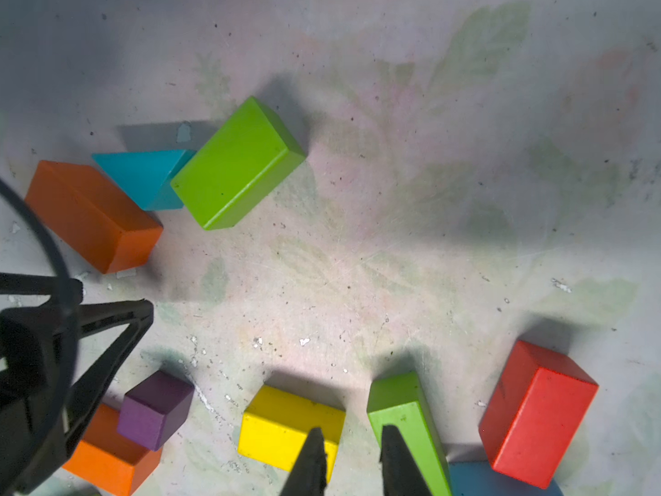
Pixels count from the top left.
gripper lateral delta to the red block at (x=546, y=391) (cm):
right by 10
tool tip to the yellow block at (x=280, y=418) along axis (cm):
6
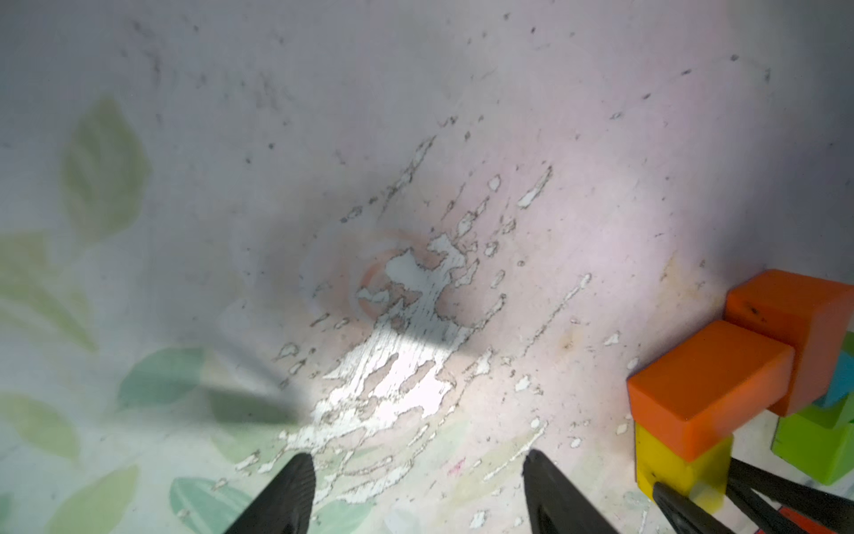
gripper lateral delta to the orange brick at (x=722, y=377) (cm):
right by 13
tool tip to the orange brick at (x=722, y=377) along axis (cm):
4
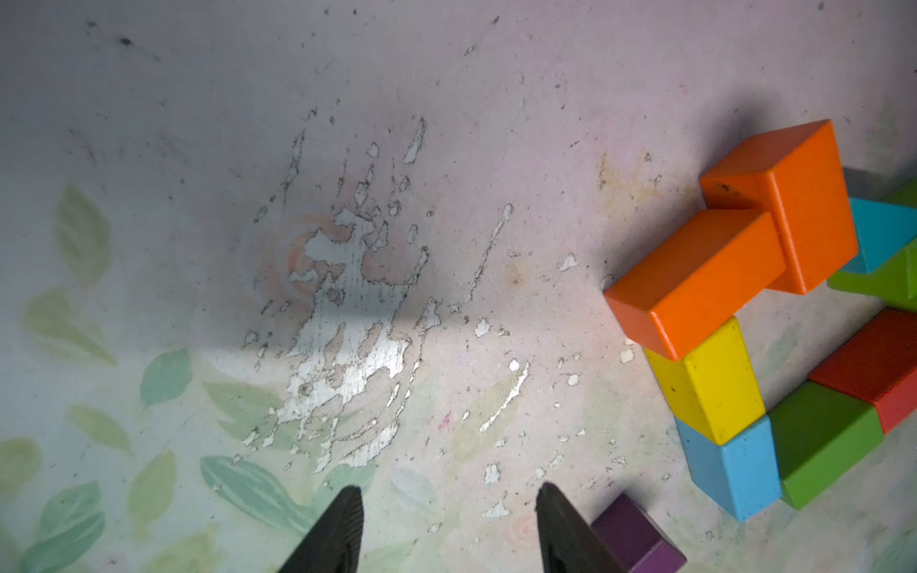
gripper lateral delta to the green block at (x=826, y=424) (cm):
right by 21
tool tip to the green block at (x=826, y=424) along axis (cm):
7
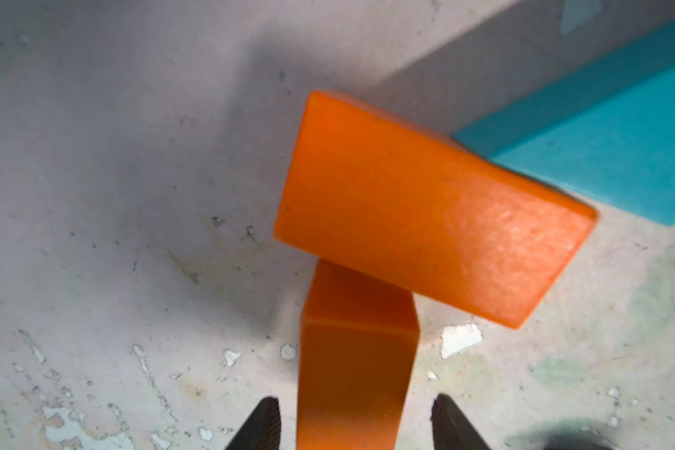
gripper lateral delta to the teal triangle at (x=629, y=133) (cm):
right by 5
